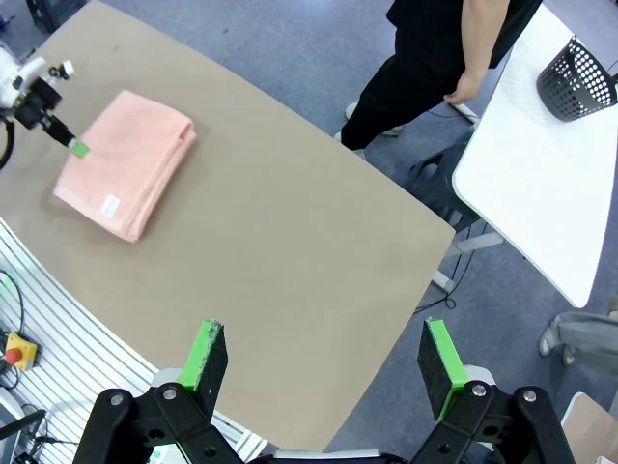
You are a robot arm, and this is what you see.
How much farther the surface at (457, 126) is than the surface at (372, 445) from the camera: 1.2 feet.
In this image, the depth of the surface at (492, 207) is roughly 2.6 feet.
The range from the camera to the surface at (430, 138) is 6.0 feet.
